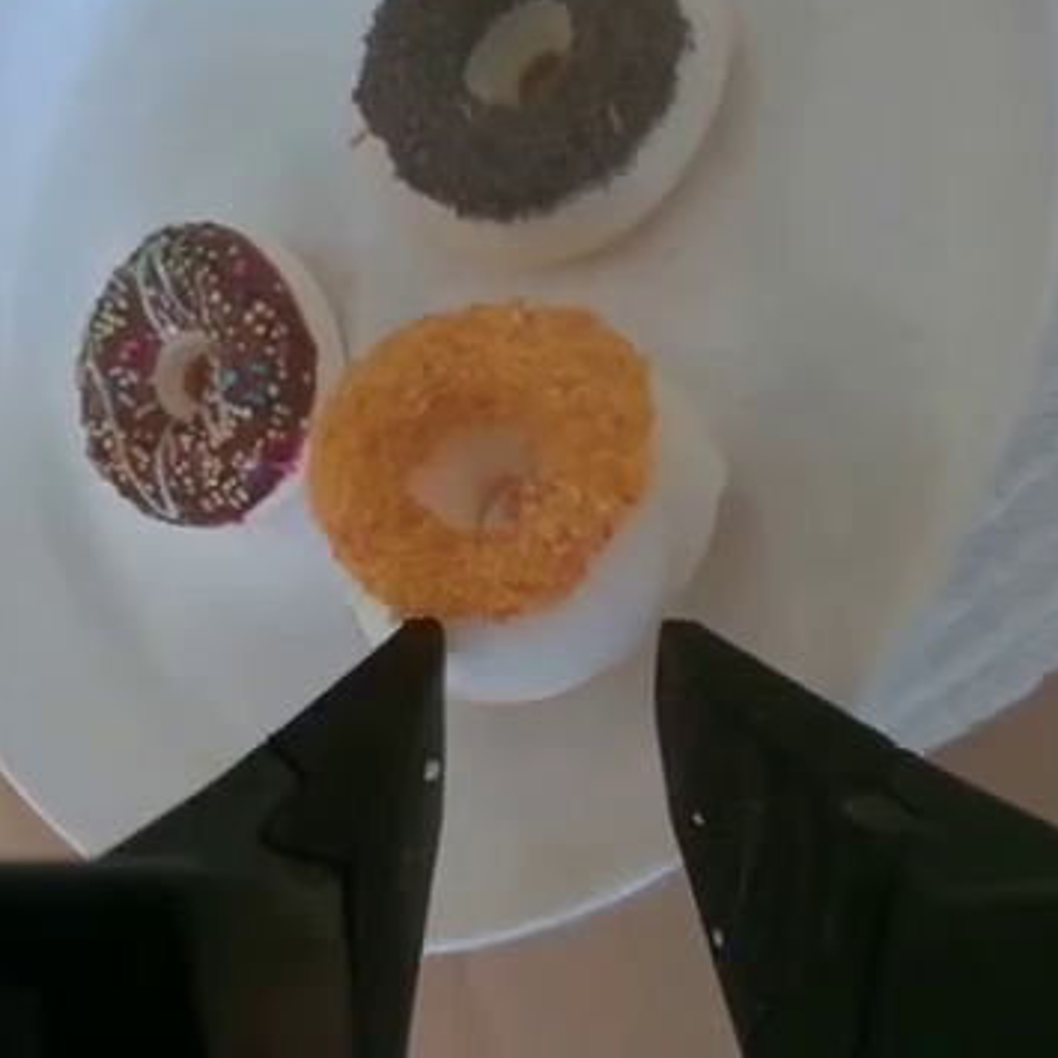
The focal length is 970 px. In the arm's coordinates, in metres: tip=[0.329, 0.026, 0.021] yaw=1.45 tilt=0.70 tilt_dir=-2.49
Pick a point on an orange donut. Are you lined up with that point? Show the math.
Orange donut: pixel (484, 460)
Where the gripper would land if lowered straight down: (589, 675)
Offset right in the image ~ -0.010 m
Offset up in the image ~ 0.026 m
Image right, in the arm's axes = (cos(yaw), sin(yaw)) = (cos(1.45), sin(1.45)) = (0.121, 0.993)
Image up, in the arm's axes = (-sin(yaw), cos(yaw)) = (-0.993, 0.121)
Move = offset right * image right + offset up * image up = -0.010 * (0.121, 0.993) + 0.026 * (-0.993, 0.121) = (-0.027, -0.007) m
Goal = tip + move = (0.329, 0.026) + (-0.027, -0.007) = (0.302, 0.019) m
Distance to move = sqrt((-0.027)**2 + (-0.007)**2) = 0.028 m
Lined up (within 0.02 m)? 0.028 >= 0.02, so no
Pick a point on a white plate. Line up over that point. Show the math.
White plate: pixel (859, 374)
Where the gripper would land if lowered straight down: (589, 675)
Offset right in the image ~ 0.031 m
Offset up in the image ~ 0.035 m
Image right, in the arm's axes = (cos(yaw), sin(yaw)) = (cos(1.45), sin(1.45)) = (0.121, 0.993)
Image up, in the arm's axes = (-sin(yaw), cos(yaw)) = (-0.993, 0.121)
Move = offset right * image right + offset up * image up = 0.031 * (0.121, 0.993) + 0.035 * (-0.993, 0.121) = (-0.031, 0.035) m
Goal = tip + move = (0.329, 0.026) + (-0.031, 0.035) = (0.298, 0.061) m
Distance to move = sqrt((-0.031)**2 + 0.035**2) = 0.047 m
Lined up already (within 0.02 m)? 0.047 >= 0.02, so no
